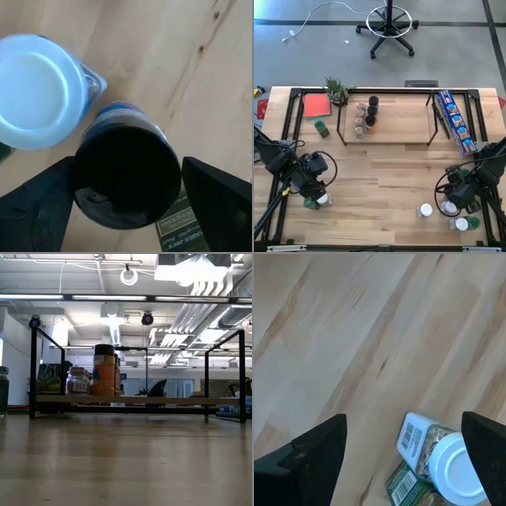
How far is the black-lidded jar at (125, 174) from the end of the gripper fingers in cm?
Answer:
1.8 cm
